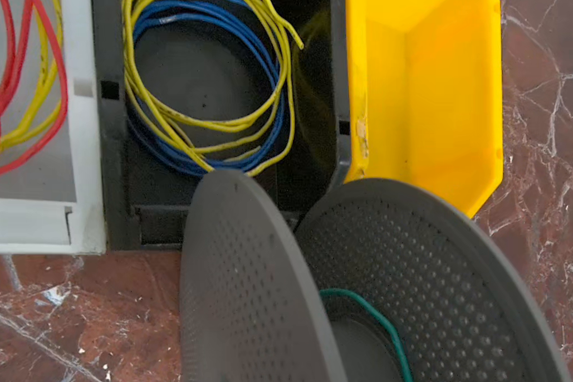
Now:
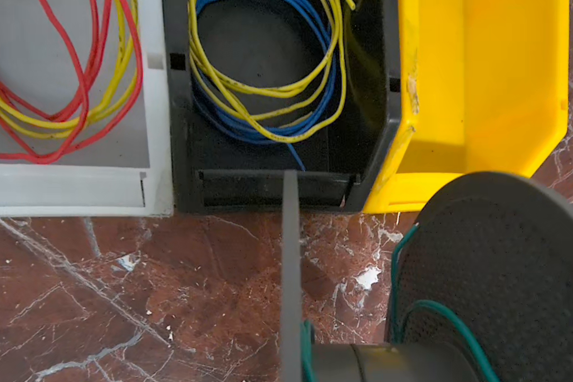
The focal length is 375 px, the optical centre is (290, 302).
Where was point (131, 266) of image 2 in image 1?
[60, 299]
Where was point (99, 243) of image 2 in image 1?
[19, 274]
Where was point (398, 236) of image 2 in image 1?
hidden
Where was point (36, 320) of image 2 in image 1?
out of view
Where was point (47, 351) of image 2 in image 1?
out of view
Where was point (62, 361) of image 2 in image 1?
out of view
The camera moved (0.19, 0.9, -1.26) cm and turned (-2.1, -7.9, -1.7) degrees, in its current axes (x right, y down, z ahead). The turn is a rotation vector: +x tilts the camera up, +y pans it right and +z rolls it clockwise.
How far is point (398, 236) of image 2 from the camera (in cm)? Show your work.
Match in image 1: hidden, so can't triangulate
Estimated depth ≈ 29.8 cm
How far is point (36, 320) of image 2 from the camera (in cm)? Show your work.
Match in image 1: out of view, so can't triangulate
Estimated depth ≈ 22.9 cm
